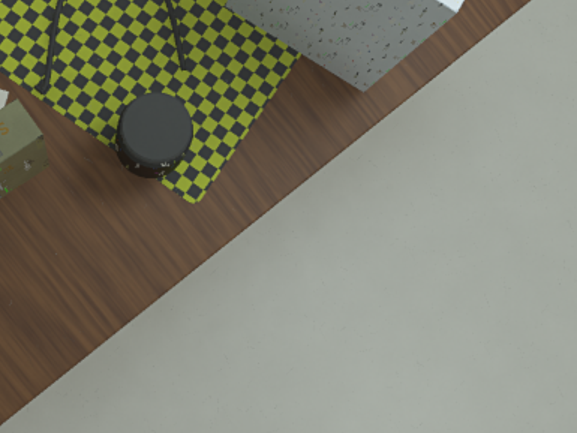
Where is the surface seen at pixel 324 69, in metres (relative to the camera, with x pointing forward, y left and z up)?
(1.182, -0.039, 0.159)

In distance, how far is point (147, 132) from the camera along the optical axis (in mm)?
1037

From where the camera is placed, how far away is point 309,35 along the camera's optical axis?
3.650ft

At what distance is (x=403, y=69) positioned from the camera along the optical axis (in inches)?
47.20

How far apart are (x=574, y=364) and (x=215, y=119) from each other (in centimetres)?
99.4

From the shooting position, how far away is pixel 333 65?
3.796 feet

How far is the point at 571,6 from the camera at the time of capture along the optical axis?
6.426ft

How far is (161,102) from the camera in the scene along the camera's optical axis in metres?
1.042

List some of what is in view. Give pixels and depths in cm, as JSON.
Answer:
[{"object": "jar", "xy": [153, 135], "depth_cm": 103.8}]

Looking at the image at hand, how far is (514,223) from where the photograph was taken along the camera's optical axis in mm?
1897

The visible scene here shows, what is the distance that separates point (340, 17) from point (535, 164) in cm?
97.4

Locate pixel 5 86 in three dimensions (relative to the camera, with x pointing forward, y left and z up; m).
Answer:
(1.119, 0.289, 0.133)

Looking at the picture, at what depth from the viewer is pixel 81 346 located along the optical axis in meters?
1.107
